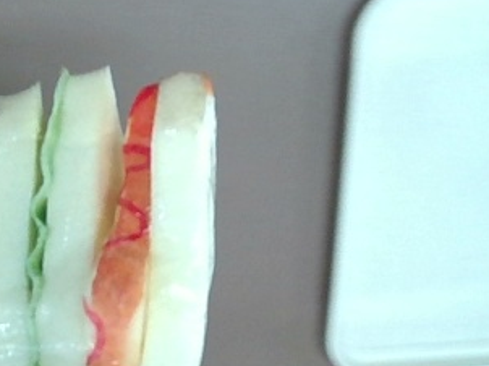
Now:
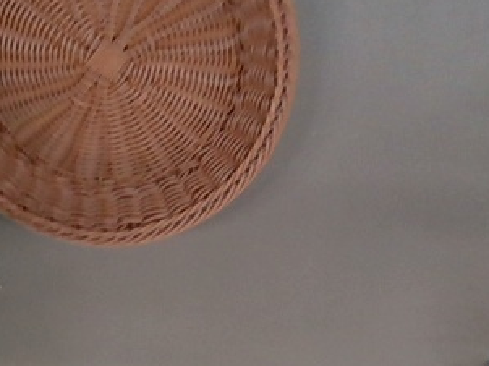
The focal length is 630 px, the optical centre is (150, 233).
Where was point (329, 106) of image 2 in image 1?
hidden
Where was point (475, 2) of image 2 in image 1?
hidden
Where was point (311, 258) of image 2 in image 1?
out of view
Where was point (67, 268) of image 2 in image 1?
out of view
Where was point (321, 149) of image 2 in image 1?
hidden
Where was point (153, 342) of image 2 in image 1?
out of view
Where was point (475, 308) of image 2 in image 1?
out of view
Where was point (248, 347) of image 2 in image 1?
out of view
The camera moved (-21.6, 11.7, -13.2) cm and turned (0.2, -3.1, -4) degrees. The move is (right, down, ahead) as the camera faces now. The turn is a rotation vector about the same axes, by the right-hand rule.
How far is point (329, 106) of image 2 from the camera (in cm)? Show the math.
In image 1: hidden, so can't triangulate
Estimated depth ≈ 53.9 cm
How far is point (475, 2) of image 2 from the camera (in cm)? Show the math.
In image 1: hidden, so can't triangulate
Estimated depth ≈ 50.5 cm
